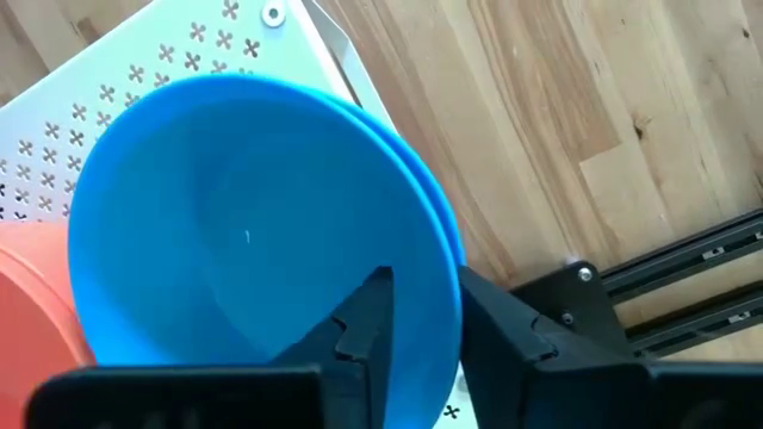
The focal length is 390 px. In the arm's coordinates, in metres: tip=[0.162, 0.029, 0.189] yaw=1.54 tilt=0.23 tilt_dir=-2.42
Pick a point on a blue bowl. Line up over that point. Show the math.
Blue bowl: pixel (253, 197)
Going straight down, the gripper lands at: (442, 189)
Error right in the picture: about -0.058 m
Error up in the picture: about 0.020 m (as if seen from straight overhead; perspective puts the point's pixel below the landing spot)
Picture right, in the arm's axes = (cos(yaw), sin(yaw)) = (cos(1.54), sin(1.54)) = (0.031, 1.000)
Picture up, in the arm's axes = (-sin(yaw), cos(yaw)) = (-1.000, 0.031)
Move = error right * picture right + error up * picture up = -0.058 * (0.031, 1.000) + 0.020 * (-1.000, 0.031) = (-0.022, -0.057) m
New position = tip + move = (0.162, 0.029) + (-0.022, -0.057) = (0.140, -0.028) m
Distance to move = sqrt((-0.022)^2 + (-0.057)^2) = 0.061 m
Already lined up (within 0.02 m)? 0.061 >= 0.02, so no
